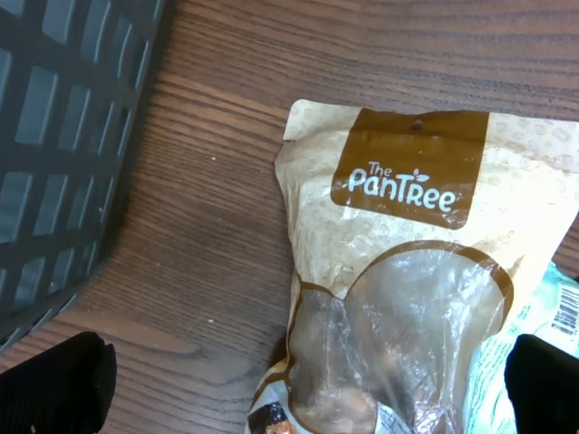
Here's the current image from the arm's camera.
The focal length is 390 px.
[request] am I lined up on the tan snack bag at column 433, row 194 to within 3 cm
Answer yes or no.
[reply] No.
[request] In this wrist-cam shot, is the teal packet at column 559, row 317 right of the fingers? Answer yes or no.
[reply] Yes.
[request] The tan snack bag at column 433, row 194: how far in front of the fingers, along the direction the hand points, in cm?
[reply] Roughly 11.0 cm ahead of the tips.
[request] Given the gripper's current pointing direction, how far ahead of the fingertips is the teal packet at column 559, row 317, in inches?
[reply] About 3.9 in.
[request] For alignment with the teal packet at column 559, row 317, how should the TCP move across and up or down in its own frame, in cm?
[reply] It's 14.6 cm to the right and 7.2 cm down.
